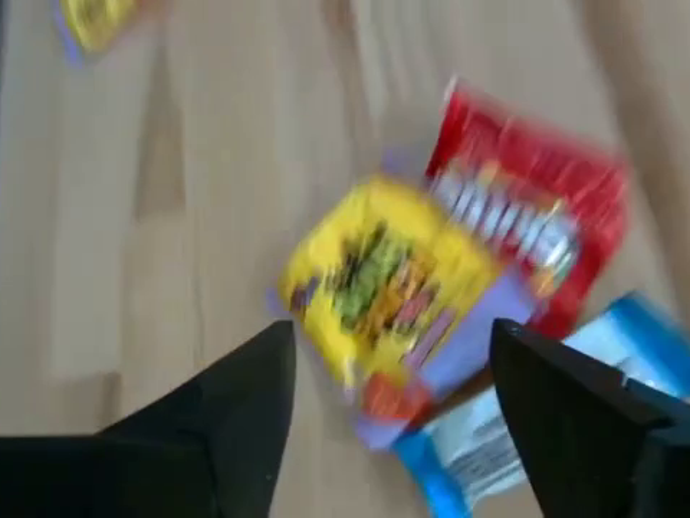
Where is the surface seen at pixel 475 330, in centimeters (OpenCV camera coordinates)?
(4.3, 2.4, 15.4)

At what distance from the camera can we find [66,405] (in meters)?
0.218

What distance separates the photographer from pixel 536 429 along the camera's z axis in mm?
83

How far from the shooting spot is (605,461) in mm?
65

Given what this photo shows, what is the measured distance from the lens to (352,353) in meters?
0.167

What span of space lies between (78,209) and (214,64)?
103 millimetres

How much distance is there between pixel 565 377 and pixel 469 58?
0.154 meters

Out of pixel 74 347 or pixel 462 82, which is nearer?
pixel 462 82

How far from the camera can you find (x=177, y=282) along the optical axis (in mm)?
213

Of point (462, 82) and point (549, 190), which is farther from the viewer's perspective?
point (462, 82)

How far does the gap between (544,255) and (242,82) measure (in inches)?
6.30

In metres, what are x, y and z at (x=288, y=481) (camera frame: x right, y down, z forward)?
(-0.021, 0.084, 0.176)

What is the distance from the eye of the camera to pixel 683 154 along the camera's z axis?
15.6 cm

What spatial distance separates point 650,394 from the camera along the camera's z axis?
0.224ft

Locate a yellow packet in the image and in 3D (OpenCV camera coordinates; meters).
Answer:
(381, 288), at (0.013, 0.010, 0.166)

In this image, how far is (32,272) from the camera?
244 mm

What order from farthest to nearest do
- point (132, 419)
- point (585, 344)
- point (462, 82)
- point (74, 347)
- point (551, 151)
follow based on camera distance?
point (74, 347) → point (462, 82) → point (551, 151) → point (585, 344) → point (132, 419)

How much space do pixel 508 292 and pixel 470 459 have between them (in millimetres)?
54
